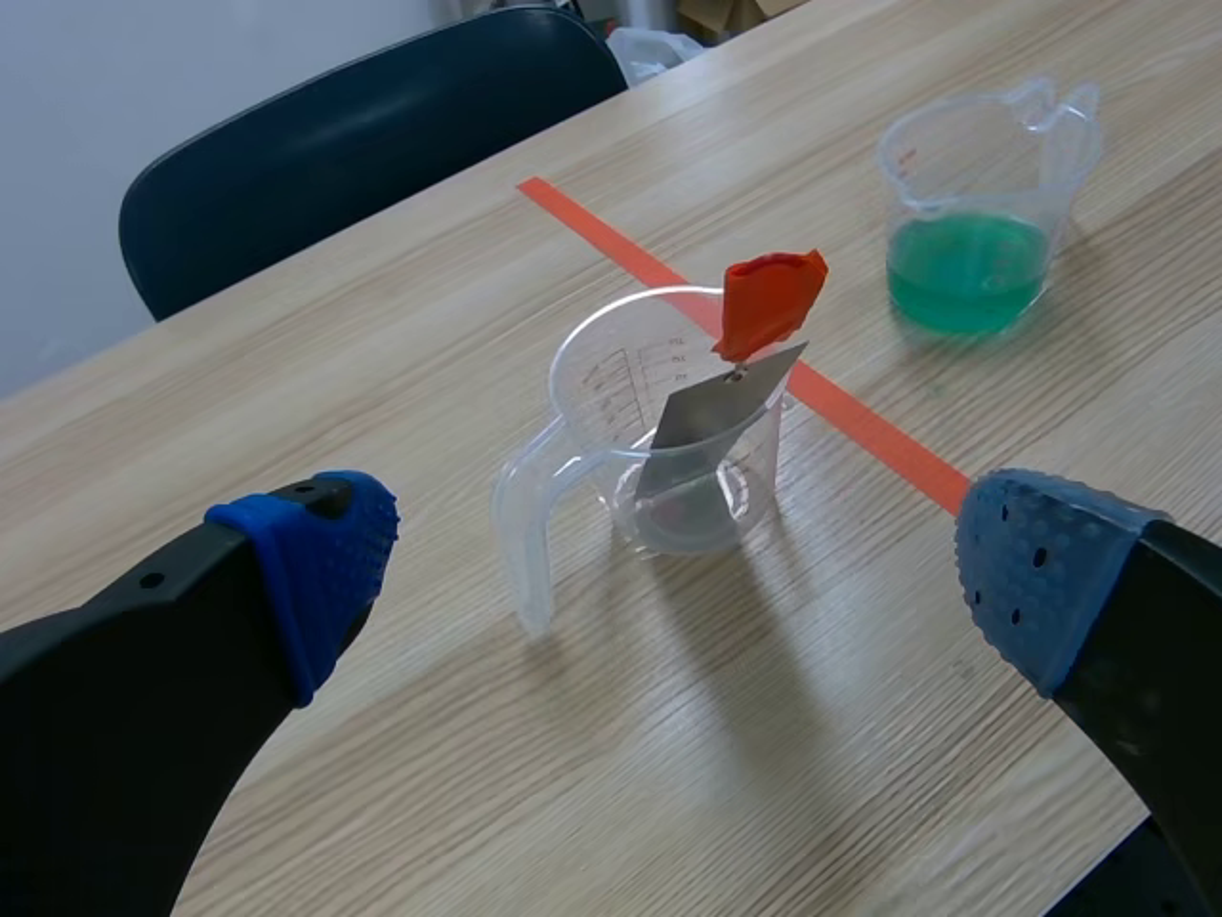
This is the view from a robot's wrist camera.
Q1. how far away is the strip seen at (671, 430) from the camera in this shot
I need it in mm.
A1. 255 mm

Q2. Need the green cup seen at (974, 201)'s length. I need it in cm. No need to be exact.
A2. 12 cm

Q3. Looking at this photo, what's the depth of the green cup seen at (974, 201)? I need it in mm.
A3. 325 mm

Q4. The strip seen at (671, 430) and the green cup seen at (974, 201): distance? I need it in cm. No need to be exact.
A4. 19 cm

